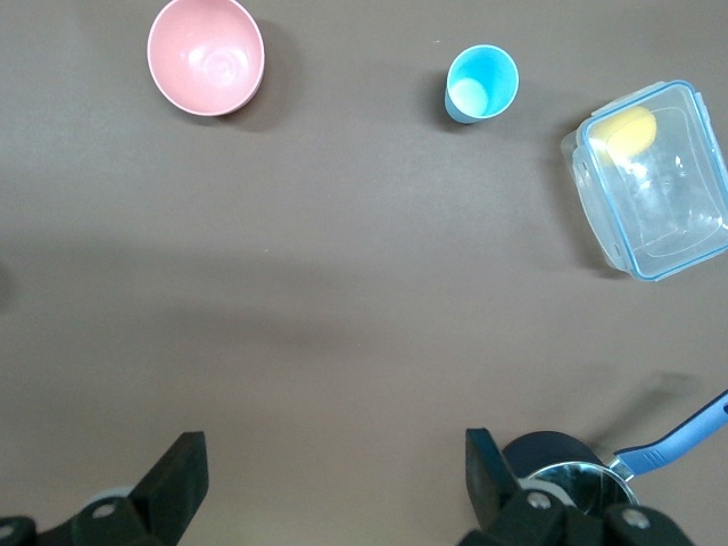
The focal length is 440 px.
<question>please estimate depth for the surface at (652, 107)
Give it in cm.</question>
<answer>The surface at (652, 107) sits about 50.0 cm away.</answer>
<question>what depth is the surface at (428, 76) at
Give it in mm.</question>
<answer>Roughly 550 mm.</answer>
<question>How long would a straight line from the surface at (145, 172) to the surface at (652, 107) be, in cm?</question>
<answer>Estimated: 62.4 cm.</answer>
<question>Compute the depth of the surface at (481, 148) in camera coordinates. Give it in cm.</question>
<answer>The camera is 56.1 cm from the surface at (481, 148).</answer>
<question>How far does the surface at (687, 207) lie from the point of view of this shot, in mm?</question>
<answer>Roughly 517 mm.</answer>
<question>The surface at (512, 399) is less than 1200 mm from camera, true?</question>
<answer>yes</answer>
